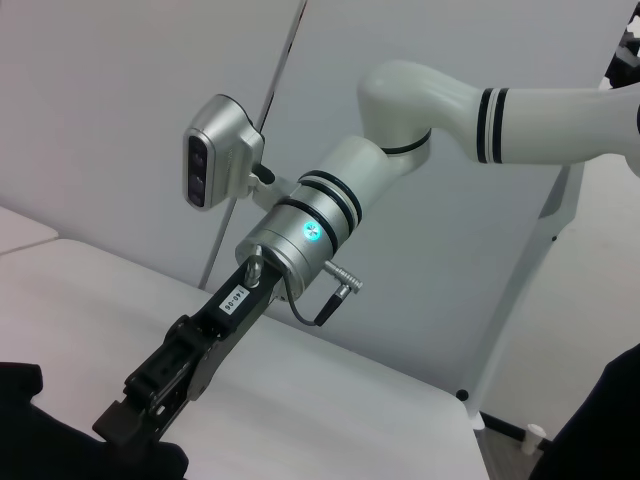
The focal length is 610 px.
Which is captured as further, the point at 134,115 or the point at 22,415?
the point at 134,115

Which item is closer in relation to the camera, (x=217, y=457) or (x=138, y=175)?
(x=217, y=457)

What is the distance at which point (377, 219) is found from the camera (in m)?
0.773

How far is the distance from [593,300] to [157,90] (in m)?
2.076

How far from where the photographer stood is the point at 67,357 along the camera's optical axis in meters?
0.530

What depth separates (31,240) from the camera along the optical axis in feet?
2.476

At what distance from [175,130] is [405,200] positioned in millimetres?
306

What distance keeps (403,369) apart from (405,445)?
0.205 m

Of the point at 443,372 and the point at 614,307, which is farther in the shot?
the point at 614,307

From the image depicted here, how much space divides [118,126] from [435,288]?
0.458 metres

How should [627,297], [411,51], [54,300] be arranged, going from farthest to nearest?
1. [627,297]
2. [411,51]
3. [54,300]

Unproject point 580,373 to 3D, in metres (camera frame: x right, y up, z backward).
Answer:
(1.055, -0.513, -2.427)

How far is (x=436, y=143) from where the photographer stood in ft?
2.446

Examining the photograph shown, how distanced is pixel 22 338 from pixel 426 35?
1.780 feet

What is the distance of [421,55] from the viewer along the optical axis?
73.0cm

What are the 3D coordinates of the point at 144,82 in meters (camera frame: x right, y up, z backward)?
(-0.213, 0.205, -0.777)

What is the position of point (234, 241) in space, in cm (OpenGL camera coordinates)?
(-10.3, 0.3, -79.9)

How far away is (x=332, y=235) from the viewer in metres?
0.460

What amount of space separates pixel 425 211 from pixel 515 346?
1.866 meters

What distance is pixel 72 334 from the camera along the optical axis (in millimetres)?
572

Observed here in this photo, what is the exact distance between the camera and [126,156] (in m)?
0.797

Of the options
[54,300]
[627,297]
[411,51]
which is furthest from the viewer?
[627,297]

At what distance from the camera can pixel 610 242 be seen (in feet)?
7.585
